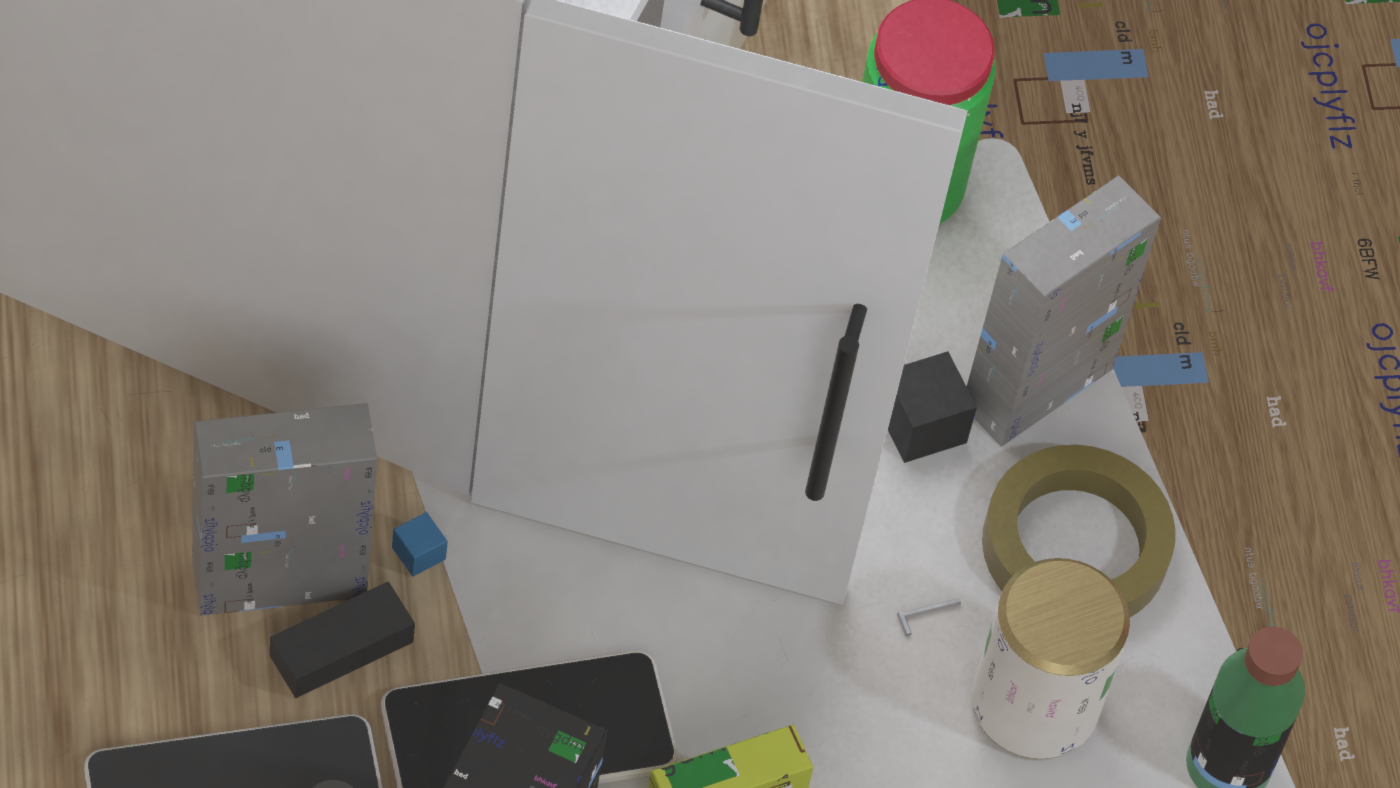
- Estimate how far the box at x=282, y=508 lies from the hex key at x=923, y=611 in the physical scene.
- 0.39 meters
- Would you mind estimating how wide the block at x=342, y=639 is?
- 0.04 meters
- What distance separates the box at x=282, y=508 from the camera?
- 2.66 meters
